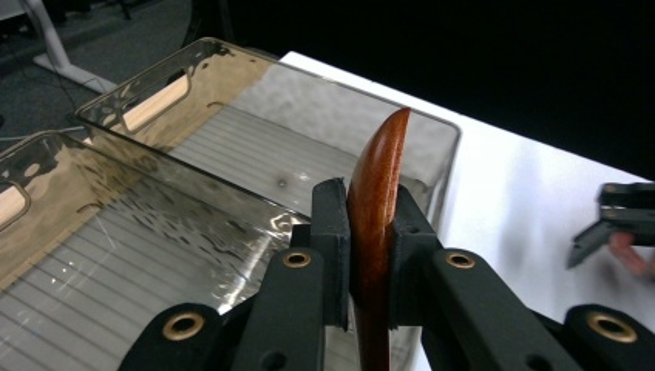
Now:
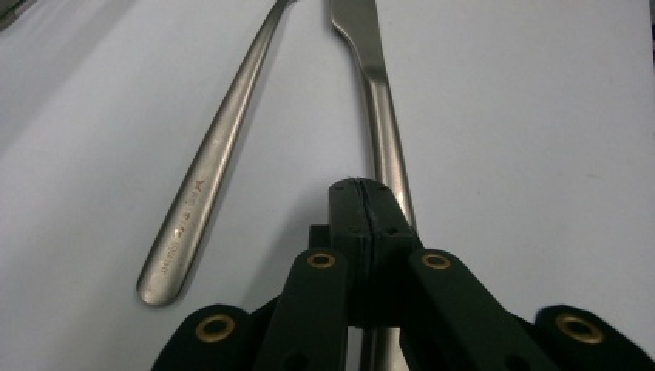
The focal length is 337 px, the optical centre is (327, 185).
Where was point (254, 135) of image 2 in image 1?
out of view
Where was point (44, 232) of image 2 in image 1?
out of view
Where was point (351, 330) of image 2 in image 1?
on the gripper
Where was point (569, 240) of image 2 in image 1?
out of view
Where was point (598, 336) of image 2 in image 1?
on the gripper
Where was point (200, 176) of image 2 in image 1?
out of view
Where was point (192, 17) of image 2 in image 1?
out of view
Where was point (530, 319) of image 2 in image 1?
on the gripper
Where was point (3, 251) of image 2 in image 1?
out of view
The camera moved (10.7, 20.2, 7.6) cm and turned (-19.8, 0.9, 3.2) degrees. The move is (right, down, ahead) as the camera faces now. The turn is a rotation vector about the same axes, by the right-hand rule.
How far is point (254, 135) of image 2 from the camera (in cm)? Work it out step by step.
In image 1: out of view, so can't triangulate
Estimated depth ~ 12.3 cm
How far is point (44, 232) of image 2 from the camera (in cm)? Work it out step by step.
In image 1: out of view, so can't triangulate
Estimated depth ~ 10.1 cm
